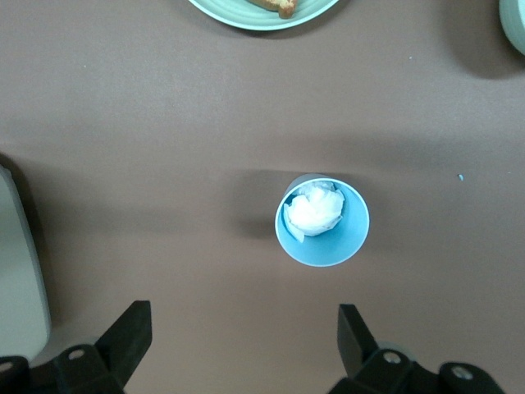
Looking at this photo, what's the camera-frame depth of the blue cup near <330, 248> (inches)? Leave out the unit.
11.4
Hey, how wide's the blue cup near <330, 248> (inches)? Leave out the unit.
3.1
